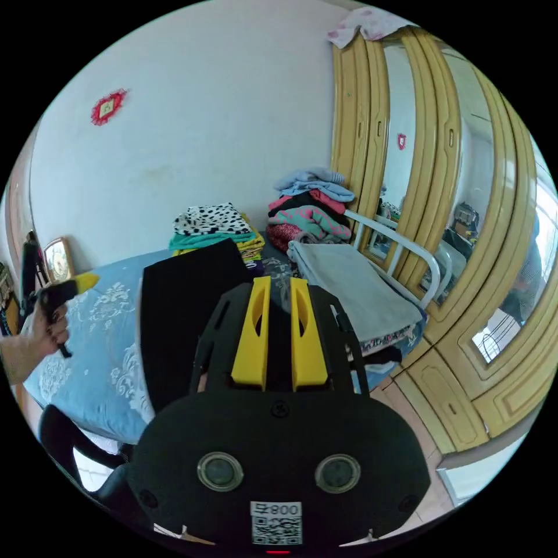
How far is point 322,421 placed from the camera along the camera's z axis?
0.134 ft

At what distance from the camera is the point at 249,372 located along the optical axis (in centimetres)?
6.1

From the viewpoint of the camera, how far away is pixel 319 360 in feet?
0.219

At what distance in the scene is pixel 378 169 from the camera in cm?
70.2

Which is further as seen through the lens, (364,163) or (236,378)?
(364,163)

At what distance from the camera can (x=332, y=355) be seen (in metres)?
0.068

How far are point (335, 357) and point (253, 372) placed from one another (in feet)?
0.121

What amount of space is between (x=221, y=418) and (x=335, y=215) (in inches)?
44.15

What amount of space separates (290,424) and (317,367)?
2.8cm

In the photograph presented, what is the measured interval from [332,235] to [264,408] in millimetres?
1022

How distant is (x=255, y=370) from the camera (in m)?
0.062

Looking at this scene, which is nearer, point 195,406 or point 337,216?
point 195,406

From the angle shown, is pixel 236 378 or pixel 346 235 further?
pixel 346 235

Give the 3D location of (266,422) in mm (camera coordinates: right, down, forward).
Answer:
(-5, 44, 41)

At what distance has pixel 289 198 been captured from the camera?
0.985 metres

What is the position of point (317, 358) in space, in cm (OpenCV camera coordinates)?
(1.6, 3.3, 6.7)

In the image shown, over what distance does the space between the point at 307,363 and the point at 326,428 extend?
0.029m

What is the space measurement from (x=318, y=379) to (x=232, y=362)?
3.7 cm

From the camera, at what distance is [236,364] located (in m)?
0.064

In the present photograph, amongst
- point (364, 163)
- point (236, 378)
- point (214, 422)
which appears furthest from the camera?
point (364, 163)

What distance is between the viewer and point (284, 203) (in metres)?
1.003

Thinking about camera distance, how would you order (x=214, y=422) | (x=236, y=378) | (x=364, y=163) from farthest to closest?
(x=364, y=163) > (x=236, y=378) > (x=214, y=422)

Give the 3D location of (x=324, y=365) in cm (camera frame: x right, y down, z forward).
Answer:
(1.8, 3.5, 6.5)
